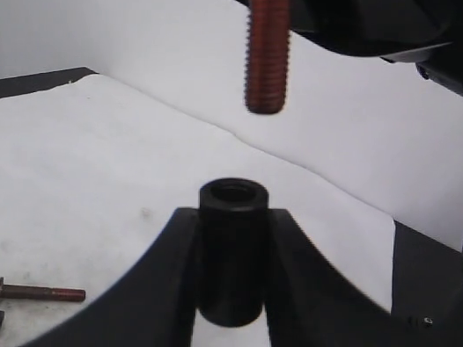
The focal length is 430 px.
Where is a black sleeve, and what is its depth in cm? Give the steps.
Position in the image: (232, 246)
Edge pixels: (234, 177), (234, 327)
Size in the image = 327 - 177 = 150 px
Actual size ≈ 3.7 cm
Depth = focal length * actual size / size in the image = 430 * 3.7 / 150 = 10.6 cm
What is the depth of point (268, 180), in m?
0.680
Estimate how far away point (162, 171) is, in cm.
61.2
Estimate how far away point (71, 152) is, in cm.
58.1
